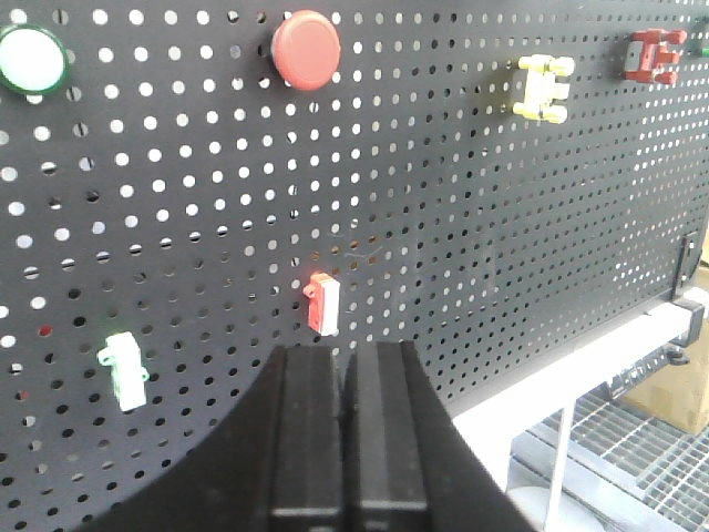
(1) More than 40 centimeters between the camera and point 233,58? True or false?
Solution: false
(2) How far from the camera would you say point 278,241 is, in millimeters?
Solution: 329 millimeters
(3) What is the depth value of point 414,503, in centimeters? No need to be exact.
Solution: 7 centimeters
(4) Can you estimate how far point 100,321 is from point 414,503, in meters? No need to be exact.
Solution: 0.25 meters
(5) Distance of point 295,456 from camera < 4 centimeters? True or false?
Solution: false
